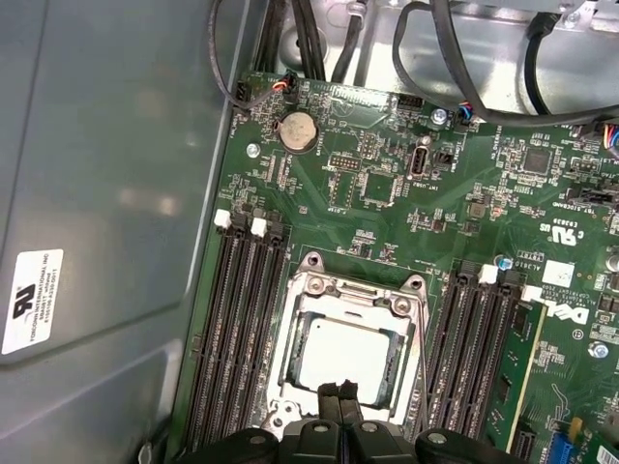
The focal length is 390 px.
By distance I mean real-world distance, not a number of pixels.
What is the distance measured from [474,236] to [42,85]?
18.7cm

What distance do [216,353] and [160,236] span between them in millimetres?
80

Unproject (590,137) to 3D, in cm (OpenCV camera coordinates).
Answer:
(13.8, -4.9, 18.5)

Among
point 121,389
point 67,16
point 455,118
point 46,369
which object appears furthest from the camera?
point 455,118

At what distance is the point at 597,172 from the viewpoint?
185 mm

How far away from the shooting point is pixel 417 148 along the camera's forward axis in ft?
0.61

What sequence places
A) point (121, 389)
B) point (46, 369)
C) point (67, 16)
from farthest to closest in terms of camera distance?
point (121, 389)
point (46, 369)
point (67, 16)

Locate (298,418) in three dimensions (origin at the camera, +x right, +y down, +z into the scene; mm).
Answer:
(-5, 97, 206)

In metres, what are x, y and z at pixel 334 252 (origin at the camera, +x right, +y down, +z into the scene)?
(0.014, 0.008, 0.207)

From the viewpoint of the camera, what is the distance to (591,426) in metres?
0.18

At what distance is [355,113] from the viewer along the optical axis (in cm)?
20.4

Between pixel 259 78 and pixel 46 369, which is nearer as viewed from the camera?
pixel 46 369

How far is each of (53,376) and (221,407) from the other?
110 millimetres

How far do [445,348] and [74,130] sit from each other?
0.18 metres

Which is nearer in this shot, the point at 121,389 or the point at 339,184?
the point at 121,389

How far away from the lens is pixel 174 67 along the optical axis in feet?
0.51

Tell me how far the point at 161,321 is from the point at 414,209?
0.14m

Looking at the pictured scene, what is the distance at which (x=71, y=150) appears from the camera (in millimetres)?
114

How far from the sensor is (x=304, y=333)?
20.7cm

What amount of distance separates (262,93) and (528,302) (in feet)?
0.56

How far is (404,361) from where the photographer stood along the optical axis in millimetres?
201

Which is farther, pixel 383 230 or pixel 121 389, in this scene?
pixel 383 230

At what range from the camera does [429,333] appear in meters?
0.20
